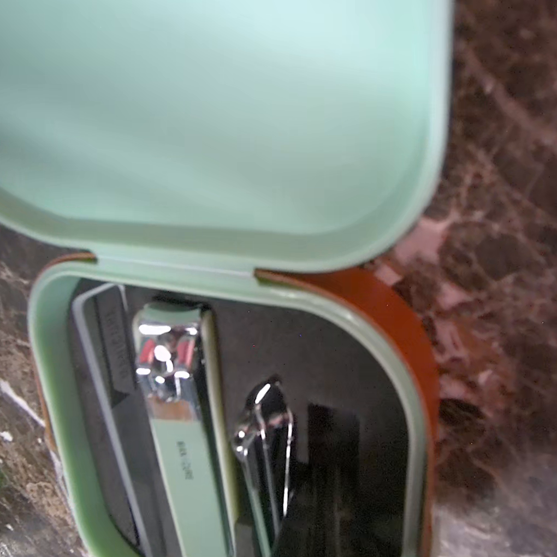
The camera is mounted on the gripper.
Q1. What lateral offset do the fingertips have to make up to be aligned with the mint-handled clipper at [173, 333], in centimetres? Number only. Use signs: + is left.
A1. 3.4

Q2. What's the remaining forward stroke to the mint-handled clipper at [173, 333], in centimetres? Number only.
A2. 0.6

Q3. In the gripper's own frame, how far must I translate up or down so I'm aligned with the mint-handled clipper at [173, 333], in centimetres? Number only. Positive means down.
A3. -4.1

